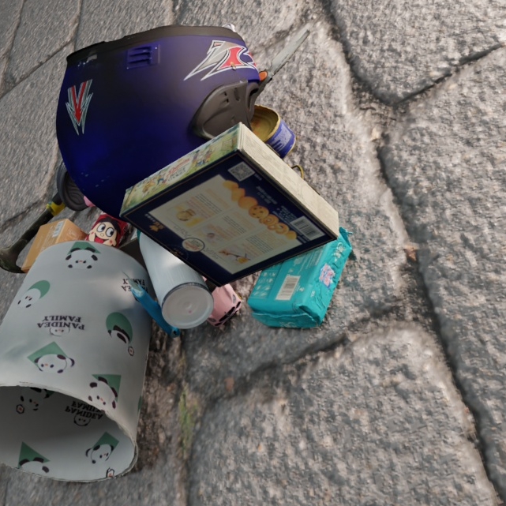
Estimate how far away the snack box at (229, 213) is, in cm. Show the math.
Edges: (121, 209), (339, 234)
Real span parallel to the image plane ≈ 25.2 cm
Span in the image = √((339 − 121)² + (234 − 209)²) = 219 px
Focal length ≈ 720 px
Distance from the camera = focal length × real span / span in the image = 720 × 25.2 / 219 = 82.8 cm
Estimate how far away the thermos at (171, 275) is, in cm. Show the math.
Edges: (144, 234), (180, 329)
Real span parallel to the image plane ≈ 13.8 cm
Span in the image = √((180 − 144)² + (329 − 234)²) = 102 px
Distance from the camera = focal length × real span / span in the image = 720 × 13.8 / 102 = 97.4 cm
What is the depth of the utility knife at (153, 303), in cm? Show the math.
Edges: (127, 277), (177, 336)
Real span parallel to the image plane ≈ 9.8 cm
Span in the image = √((177 − 127)² + (336 − 277)²) = 77 px
Distance from the camera = focal length × real span / span in the image = 720 × 9.8 / 77 = 91.6 cm
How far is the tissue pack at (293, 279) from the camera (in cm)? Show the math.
Edges: (341, 226), (300, 328)
Real span parallel to the image plane ≈ 13.1 cm
Span in the image = √((341 − 300)² + (328 − 226)²) = 110 px
Distance from the camera = focal length × real span / span in the image = 720 × 13.1 / 110 = 85.7 cm
